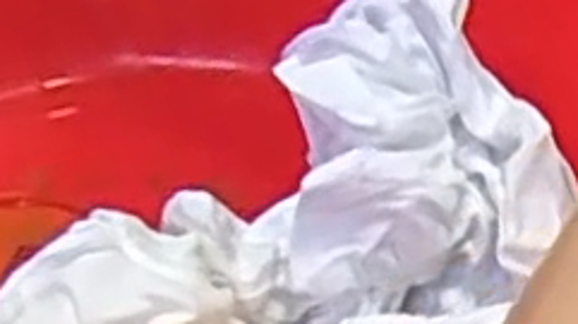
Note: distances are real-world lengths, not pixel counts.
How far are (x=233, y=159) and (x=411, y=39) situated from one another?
10.85 inches

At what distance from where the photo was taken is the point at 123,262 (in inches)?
16.94

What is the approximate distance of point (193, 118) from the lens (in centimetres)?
75.1

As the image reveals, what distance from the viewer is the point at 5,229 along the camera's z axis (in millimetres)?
669

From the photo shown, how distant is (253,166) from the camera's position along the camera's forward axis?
0.758m

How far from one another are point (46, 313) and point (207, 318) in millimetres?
49

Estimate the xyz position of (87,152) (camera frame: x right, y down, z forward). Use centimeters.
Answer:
(-10.7, -0.5, 74.8)

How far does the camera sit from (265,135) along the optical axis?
0.754 meters

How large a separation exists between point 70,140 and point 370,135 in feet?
0.993

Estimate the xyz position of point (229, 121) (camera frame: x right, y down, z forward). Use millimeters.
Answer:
(-32, -22, 753)

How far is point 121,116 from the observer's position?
745 millimetres

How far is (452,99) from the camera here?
48.9 centimetres

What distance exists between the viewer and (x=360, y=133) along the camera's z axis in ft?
1.573

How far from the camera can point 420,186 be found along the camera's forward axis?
1.539 feet

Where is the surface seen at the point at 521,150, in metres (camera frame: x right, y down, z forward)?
(0.080, -0.004, 0.473)
